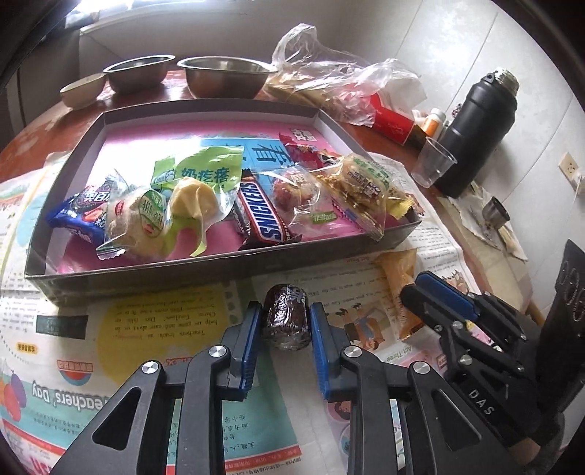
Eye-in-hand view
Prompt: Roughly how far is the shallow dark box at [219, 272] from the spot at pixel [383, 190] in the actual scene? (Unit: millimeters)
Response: 121

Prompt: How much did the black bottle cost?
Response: Can't tell from the photo.

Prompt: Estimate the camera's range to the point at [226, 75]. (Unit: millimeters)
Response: 241

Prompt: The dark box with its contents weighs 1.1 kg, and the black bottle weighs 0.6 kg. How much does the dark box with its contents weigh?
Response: The dark box with its contents weighs 1.1 kg.

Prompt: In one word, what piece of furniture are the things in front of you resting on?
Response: Table

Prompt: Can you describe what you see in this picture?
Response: A black gripper is holding a small dark wrapped item over a table with a colourful cloth, in front of a dark box of packaged snacks, with metal bowls and a black bottle behind it.

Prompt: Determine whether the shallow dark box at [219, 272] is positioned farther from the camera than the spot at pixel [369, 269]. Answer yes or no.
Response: No.

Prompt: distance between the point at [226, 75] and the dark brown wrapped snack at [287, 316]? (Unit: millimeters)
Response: 323

